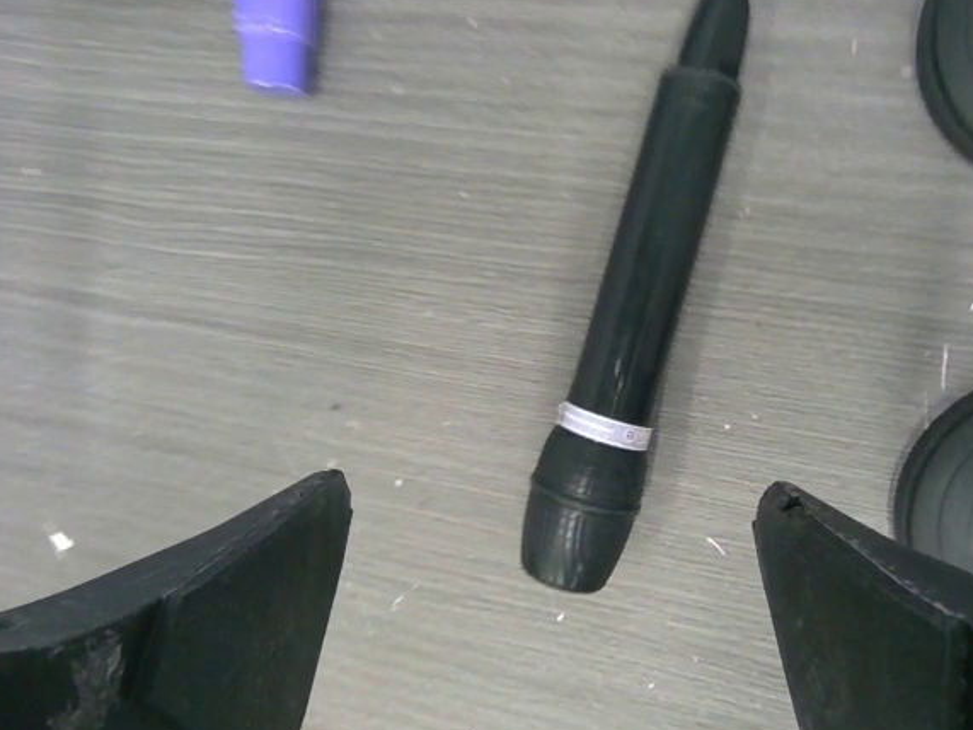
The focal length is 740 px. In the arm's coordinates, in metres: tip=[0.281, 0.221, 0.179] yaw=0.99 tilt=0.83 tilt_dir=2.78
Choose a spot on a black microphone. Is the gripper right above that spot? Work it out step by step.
Black microphone: at (585, 500)
Going straight down, the gripper lands at: (632, 431)
Gap right in the picture ≈ -0.017 m
Gap up in the picture ≈ -0.025 m
Picture right, in the arm's axes = (cos(yaw), sin(yaw)) = (cos(0.99), sin(0.99)) = (0.549, 0.836)
Picture up, in the arm's axes = (-sin(yaw), cos(yaw)) = (-0.836, 0.549)
Move = gap right × picture right + gap up × picture up = -0.017 × (0.549, 0.836) + (-0.025) × (-0.836, 0.549) = (0.012, -0.028) m
Target = tip + move = (0.281, 0.221) + (0.012, -0.028) = (0.293, 0.193) m
Distance to move = √(0.012² + (-0.028)²) = 0.030 m
Lined up (within 0.02 m)? 0.030 ≥ 0.02, so no
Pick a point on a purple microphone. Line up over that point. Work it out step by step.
Purple microphone: at (268, 50)
Going straight down, the gripper lands at: (632, 431)
Gap right in the picture ≈ -0.150 m
Gap up in the picture ≈ 0.153 m
Picture right, in the arm's axes = (cos(yaw), sin(yaw)) = (cos(0.99), sin(0.99)) = (0.549, 0.836)
Picture up, in the arm's axes = (-sin(yaw), cos(yaw)) = (-0.836, 0.549)
Move = gap right × picture right + gap up × picture up = -0.150 × (0.549, 0.836) + 0.153 × (-0.836, 0.549) = (-0.210, -0.041) m
Target = tip + move = (0.281, 0.221) + (-0.210, -0.041) = (0.071, 0.180) m
Distance to move = √((-0.210)² + (-0.041)²) = 0.214 m
Lined up before moving (within 0.02 m)? 0.214 ≥ 0.02, so no
